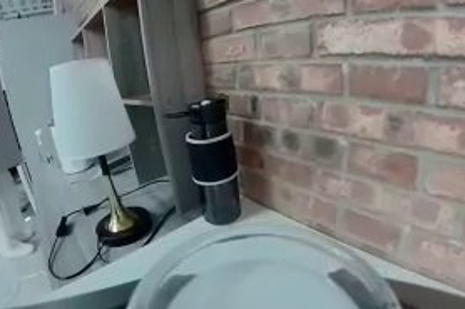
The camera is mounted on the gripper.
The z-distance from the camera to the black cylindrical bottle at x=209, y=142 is 44.0 cm.
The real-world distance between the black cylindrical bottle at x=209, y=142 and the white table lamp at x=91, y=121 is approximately 21.9 cm.
